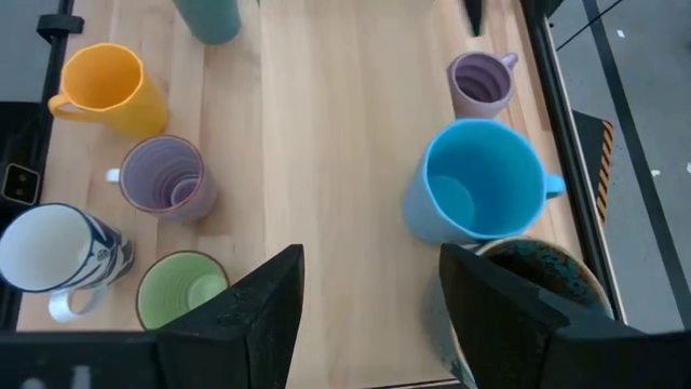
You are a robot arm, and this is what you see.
1. Locate a lavender mug and estimate the distance from the camera (mm).
(483, 80), 457 mm
